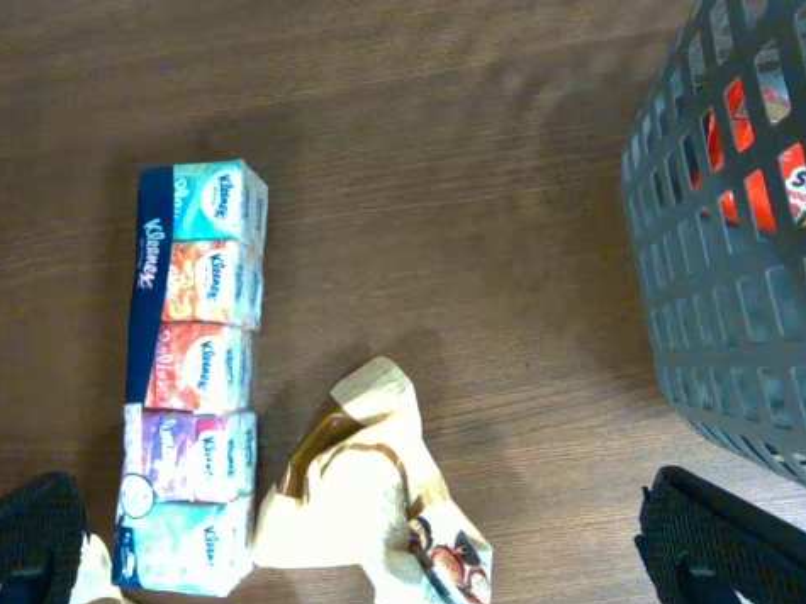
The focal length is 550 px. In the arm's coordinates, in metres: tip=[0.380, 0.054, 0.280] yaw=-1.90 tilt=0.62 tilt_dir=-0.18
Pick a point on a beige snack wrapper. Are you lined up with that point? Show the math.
Beige snack wrapper: pixel (360, 508)
Spot straight below the gripper: (418, 423)
Offset right in the picture ≈ -0.035 m
Offset up in the picture ≈ -0.051 m
Picture right, in the arm's axes = (cos(yaw), sin(yaw)) = (cos(-1.90), sin(-1.90)) = (-0.323, -0.946)
Picture up, in the arm's axes = (-sin(yaw), cos(yaw)) = (0.946, -0.323)
Move = offset right * picture right + offset up * picture up = -0.035 * (-0.323, -0.946) + (-0.051) * (0.946, -0.323) = (-0.037, 0.050) m
Goal = tip + move = (0.380, 0.054) + (-0.037, 0.050) = (0.343, 0.104) m
Distance to move = sqrt((-0.037)^2 + 0.050^2) = 0.062 m
Lined up (within 0.02 m)? 0.062 >= 0.02, so no
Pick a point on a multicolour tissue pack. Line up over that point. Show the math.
Multicolour tissue pack: pixel (197, 294)
Spot straight below the gripper: (418, 423)
Offset right in the picture ≈ -0.136 m
Offset up in the picture ≈ 0.078 m
Picture right, in the arm's axes = (cos(yaw), sin(yaw)) = (cos(-1.90), sin(-1.90)) = (-0.323, -0.946)
Picture up, in the arm's axes = (-sin(yaw), cos(yaw)) = (0.946, -0.323)
Move = offset right * picture right + offset up * picture up = -0.136 * (-0.323, -0.946) + 0.078 * (0.946, -0.323) = (0.118, 0.103) m
Goal = tip + move = (0.380, 0.054) + (0.118, 0.103) = (0.498, 0.157) m
Distance to move = sqrt(0.118^2 + 0.103^2) = 0.157 m
Already lined up (within 0.02 m)? 0.157 >= 0.02, so no
